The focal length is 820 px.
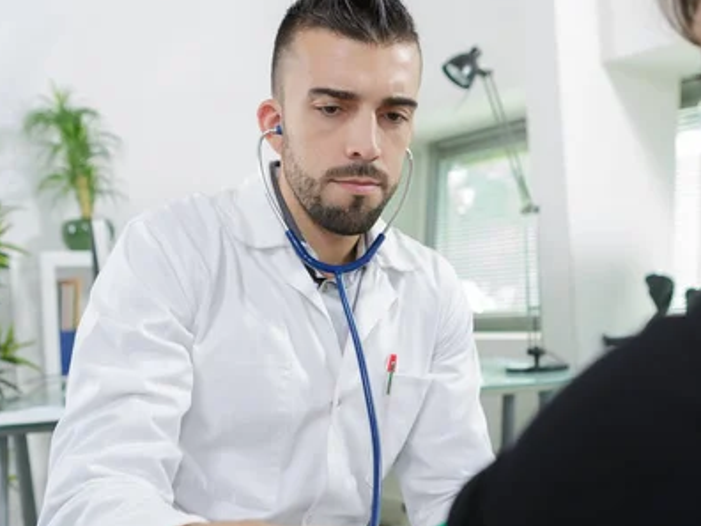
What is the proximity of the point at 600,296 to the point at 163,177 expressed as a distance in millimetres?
1904

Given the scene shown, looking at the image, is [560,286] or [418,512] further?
[560,286]

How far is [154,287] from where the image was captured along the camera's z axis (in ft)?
3.50

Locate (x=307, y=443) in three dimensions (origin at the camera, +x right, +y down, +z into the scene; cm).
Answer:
(-6, 26, 115)

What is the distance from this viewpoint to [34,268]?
319 centimetres

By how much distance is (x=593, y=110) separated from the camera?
293cm

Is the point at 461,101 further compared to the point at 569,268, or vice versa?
the point at 461,101

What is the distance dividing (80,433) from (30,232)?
253 centimetres

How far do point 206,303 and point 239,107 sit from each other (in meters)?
2.86

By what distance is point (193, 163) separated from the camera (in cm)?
369

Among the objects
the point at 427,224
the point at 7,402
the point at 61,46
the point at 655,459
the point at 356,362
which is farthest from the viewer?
the point at 427,224

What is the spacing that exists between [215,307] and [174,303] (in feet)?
0.29

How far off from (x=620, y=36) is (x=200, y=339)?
234cm

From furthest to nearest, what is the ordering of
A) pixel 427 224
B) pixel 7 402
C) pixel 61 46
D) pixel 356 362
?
1. pixel 427 224
2. pixel 61 46
3. pixel 7 402
4. pixel 356 362

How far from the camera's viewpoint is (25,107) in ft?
10.6

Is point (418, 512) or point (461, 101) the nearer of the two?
point (418, 512)

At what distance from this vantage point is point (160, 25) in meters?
3.63

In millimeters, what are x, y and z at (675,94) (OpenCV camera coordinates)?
(1250, -646, 3178)

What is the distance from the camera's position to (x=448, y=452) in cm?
126

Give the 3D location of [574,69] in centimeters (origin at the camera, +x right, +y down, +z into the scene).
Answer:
(79, -68, 290)

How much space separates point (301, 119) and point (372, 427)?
1.65 feet

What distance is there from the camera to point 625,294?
298 centimetres

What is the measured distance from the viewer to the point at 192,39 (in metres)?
3.72
